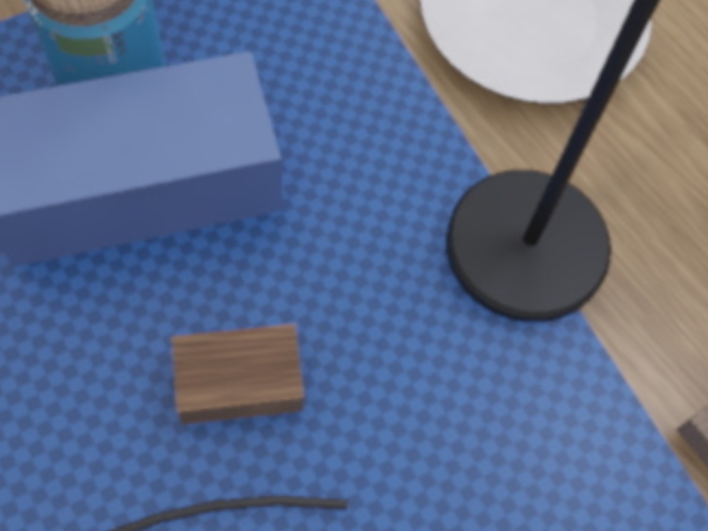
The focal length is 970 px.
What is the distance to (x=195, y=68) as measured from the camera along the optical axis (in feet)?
1.93

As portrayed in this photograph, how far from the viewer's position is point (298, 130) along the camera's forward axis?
648mm

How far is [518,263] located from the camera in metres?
0.60

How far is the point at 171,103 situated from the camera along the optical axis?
0.58m

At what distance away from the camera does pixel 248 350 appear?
552 millimetres

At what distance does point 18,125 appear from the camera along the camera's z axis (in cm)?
56.5

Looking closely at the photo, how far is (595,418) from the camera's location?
572 millimetres

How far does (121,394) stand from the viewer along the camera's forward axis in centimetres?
56.3
